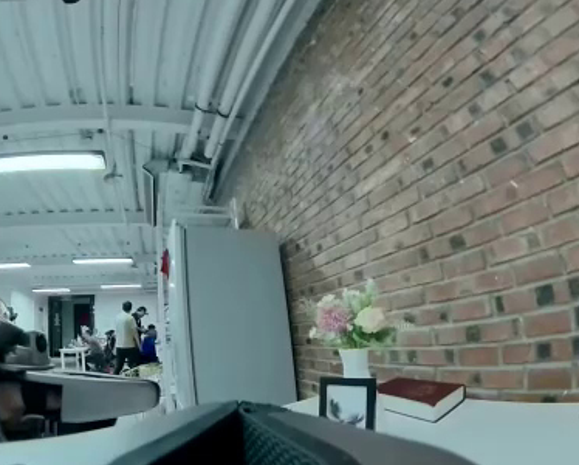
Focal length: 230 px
distance camera the surface at column 409, row 284
Reply in plain English.
Answer:
I'd say 2.3 feet.
distance camera the surface at column 194, row 175
Reply in plain English.
Answer:
I'd say 7.7 feet.
distance camera the surface at column 70, row 126
Reply in plain English.
Answer:
I'd say 4.7 feet.
